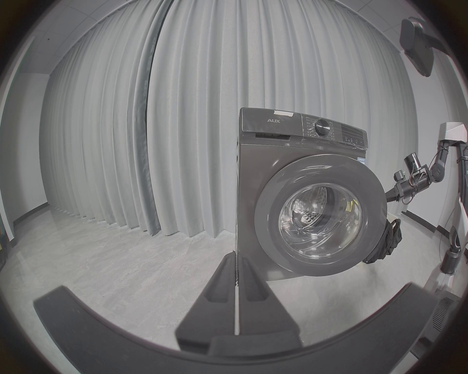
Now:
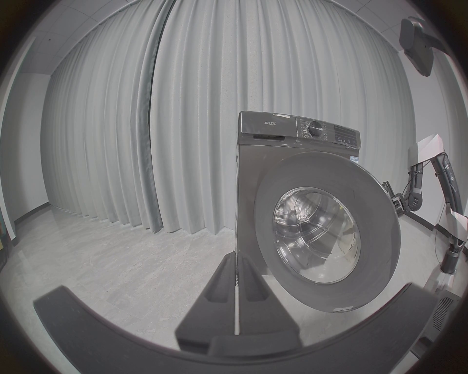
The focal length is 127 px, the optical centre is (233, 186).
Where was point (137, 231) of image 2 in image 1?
[135, 234]
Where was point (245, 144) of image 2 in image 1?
[247, 143]
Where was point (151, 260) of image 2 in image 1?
[148, 264]
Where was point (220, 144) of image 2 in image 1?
[219, 144]
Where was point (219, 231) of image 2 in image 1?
[219, 234]
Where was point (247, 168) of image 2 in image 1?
[248, 169]
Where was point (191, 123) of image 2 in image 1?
[190, 122]
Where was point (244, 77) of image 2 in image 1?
[245, 74]
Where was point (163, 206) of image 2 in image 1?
[161, 208]
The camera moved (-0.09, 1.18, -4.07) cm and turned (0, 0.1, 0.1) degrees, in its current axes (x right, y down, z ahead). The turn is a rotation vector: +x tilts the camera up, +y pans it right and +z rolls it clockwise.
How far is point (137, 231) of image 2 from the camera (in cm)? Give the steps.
In image 1: (135, 234)
Lens distortion: too large to triangulate
Depth by eye ≈ 100.4 cm
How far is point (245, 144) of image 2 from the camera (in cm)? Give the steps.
In image 1: (247, 143)
Lens distortion: small
Without the rotation = (247, 143) rotated by (0, -0.1, -0.1) degrees = (247, 143)
Disparity in x = 247 - 245 = 2 px, too small to triangulate
Depth by eye ≈ 45.1 cm
